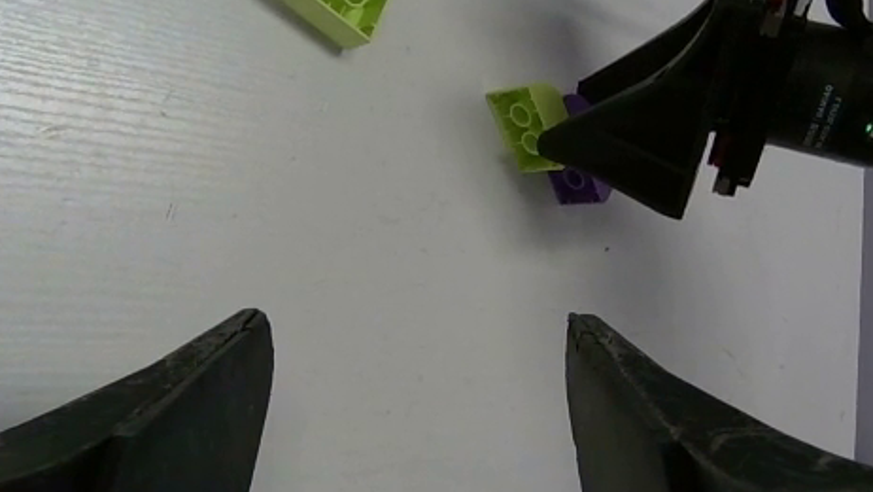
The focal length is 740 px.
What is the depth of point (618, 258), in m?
0.459
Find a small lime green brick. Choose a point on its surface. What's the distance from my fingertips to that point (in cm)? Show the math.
Where the fingertips would meet: at (416, 329), depth ≈ 14.9 cm
Small lime green brick: at (526, 110), depth ≈ 37.4 cm
Forward = object depth − fingertip depth = 37.4 − 14.9 = 22.5 cm
Right of the fingertips ≈ 4.7 cm
Down from the fingertips ≈ -8.5 cm
Distance = √(forward² + right² + down²) = √(22.5² + 4.7² + (-8.5)²) = 24.5 cm
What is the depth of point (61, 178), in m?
0.260
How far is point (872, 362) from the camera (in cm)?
72.9
